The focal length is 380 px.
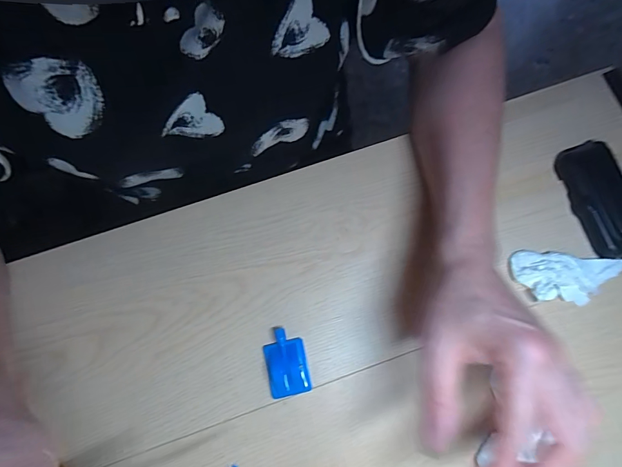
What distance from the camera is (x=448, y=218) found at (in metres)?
0.28

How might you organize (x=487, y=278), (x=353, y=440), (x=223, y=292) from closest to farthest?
(x=487, y=278) < (x=353, y=440) < (x=223, y=292)

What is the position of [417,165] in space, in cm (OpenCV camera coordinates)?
(10.3, -6.5, 35.5)

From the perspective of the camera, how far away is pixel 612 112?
36.4 cm

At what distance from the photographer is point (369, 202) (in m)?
0.36

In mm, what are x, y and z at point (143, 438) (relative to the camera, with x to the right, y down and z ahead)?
(-137, 169, 323)

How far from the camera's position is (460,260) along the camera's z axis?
253 millimetres

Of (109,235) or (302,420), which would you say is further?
(109,235)

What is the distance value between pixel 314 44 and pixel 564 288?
11.37 inches

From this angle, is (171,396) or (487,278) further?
(171,396)

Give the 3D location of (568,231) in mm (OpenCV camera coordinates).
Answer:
(248, -2, 348)

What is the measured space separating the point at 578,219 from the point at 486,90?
0.502 ft

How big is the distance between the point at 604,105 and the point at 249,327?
1.357ft

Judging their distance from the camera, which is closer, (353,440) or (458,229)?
(458,229)

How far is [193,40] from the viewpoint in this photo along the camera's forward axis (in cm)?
23.0

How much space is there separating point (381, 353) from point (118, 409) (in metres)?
0.23

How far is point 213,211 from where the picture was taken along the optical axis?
36.9 cm

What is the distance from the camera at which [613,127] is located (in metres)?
0.36

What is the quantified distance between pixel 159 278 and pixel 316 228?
15.2cm

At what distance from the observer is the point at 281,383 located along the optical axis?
32.2 centimetres

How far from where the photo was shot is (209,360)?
0.34 m

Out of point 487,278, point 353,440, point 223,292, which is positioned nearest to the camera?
point 487,278

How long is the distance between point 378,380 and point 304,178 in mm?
195
